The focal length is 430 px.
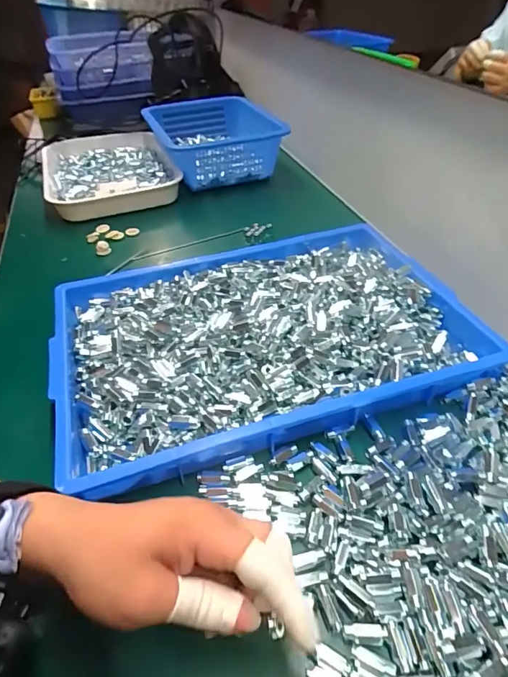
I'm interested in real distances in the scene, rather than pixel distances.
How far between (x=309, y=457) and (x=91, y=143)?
92.3 cm

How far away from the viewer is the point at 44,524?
0.247 meters

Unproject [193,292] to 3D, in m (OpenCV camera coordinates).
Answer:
(-0.071, -0.054, 0.511)

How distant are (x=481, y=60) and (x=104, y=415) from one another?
3.950 feet

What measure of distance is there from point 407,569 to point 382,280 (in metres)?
0.311

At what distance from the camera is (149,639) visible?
29.0cm

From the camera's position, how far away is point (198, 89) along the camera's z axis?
1.050m

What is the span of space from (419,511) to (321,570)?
0.298ft

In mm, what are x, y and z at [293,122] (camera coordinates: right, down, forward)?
(114, -614, 1238)

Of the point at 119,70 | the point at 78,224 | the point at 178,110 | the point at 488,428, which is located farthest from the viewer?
the point at 119,70

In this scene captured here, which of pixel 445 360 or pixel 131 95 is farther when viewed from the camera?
pixel 131 95

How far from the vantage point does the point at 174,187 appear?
0.778 m

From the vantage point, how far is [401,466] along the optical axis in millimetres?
368

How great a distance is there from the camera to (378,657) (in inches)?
10.70

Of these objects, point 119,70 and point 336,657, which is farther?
point 119,70

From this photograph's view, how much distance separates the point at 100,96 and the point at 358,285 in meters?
0.951

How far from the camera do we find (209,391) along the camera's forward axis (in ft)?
1.329

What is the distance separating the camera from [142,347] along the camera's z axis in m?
0.451

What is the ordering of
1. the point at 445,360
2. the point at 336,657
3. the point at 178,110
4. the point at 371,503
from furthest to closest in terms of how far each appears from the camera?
the point at 178,110 > the point at 445,360 > the point at 371,503 > the point at 336,657

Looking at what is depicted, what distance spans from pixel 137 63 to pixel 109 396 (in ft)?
3.214

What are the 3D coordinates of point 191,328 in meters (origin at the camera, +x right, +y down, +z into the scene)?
(-0.066, -0.011, 0.465)

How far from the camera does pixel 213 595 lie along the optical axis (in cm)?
23.2

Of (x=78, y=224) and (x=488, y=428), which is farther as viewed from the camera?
(x=78, y=224)
